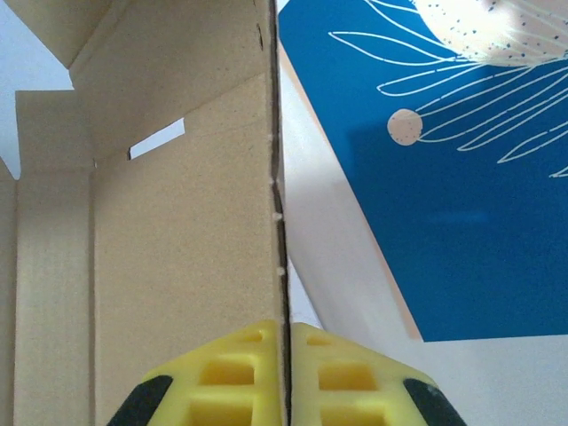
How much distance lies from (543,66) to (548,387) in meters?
0.287

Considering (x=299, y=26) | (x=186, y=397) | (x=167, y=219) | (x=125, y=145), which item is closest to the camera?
(x=186, y=397)

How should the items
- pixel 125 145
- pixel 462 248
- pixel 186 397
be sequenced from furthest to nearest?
pixel 462 248, pixel 125 145, pixel 186 397

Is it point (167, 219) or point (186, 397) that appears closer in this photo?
point (186, 397)

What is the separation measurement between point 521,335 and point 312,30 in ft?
1.231

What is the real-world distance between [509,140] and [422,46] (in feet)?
0.369

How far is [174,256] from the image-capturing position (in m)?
0.161

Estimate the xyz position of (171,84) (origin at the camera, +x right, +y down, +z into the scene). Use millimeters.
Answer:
(-49, -57, 153)

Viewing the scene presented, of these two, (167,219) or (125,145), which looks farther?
(125,145)

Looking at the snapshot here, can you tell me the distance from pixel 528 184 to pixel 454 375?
0.228m

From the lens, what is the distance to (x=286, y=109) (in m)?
0.437

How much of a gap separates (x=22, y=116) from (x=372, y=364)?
0.239 metres

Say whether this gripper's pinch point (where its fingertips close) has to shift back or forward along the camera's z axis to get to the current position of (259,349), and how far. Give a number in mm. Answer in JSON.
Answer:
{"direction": "back", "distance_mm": 20}

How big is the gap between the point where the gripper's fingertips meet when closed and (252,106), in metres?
0.082

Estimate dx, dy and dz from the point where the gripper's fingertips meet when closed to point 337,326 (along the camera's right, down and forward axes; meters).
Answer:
(0.076, 0.124, 0.391)

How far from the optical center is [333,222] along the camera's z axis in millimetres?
439

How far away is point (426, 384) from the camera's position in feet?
0.202

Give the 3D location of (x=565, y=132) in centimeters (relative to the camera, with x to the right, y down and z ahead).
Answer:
(21.6, -6.1, 26.3)

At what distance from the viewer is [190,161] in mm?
152

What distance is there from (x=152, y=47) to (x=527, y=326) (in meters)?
0.377

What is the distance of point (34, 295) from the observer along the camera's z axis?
0.667 ft

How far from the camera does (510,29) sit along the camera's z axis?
0.267 meters

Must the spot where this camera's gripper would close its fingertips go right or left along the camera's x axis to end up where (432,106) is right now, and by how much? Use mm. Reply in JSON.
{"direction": "right", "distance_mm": 138}

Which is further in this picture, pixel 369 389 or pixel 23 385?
pixel 23 385

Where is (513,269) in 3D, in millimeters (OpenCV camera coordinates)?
(211, 51, 316)

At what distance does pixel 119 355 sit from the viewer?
18.9 centimetres

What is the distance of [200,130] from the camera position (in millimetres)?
146
